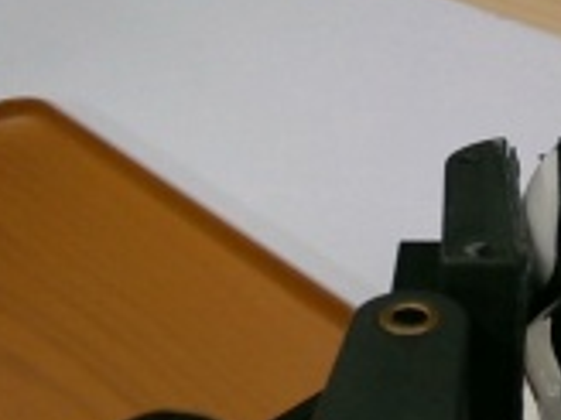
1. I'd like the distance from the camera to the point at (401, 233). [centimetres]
about 35.8 centimetres
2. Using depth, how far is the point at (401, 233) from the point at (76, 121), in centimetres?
about 20.7 centimetres
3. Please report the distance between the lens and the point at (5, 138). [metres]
about 0.474 metres
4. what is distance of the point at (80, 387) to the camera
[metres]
about 0.338 metres
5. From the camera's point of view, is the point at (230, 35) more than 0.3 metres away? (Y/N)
Y
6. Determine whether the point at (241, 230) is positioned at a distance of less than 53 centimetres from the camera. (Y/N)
Y
